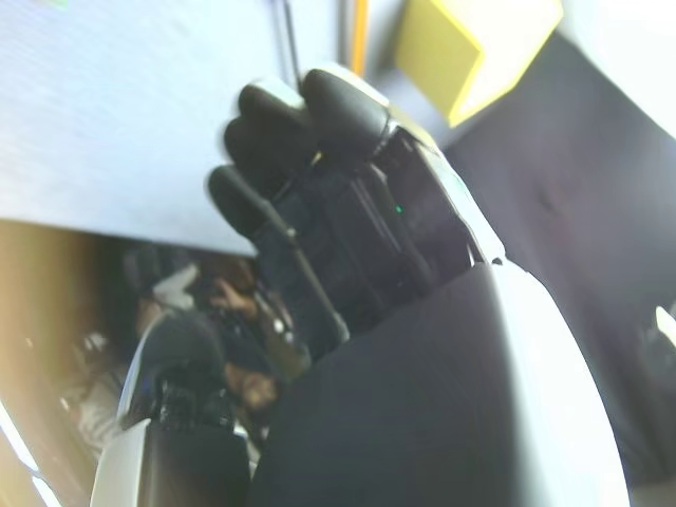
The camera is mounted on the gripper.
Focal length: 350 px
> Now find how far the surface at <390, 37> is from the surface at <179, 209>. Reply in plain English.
In the real scene, the surface at <179, 209> and the surface at <390, 37> are separated by 10in, point to point.
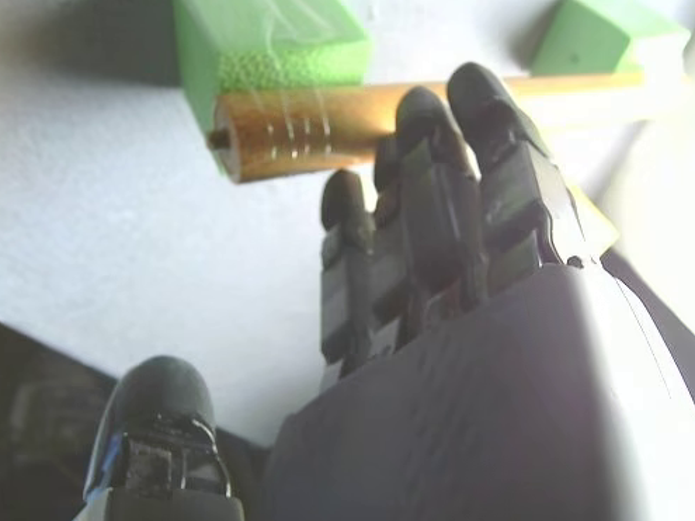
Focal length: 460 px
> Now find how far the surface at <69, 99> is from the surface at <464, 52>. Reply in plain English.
In the real scene, the surface at <464, 52> and the surface at <69, 99> are separated by 9in, point to point.
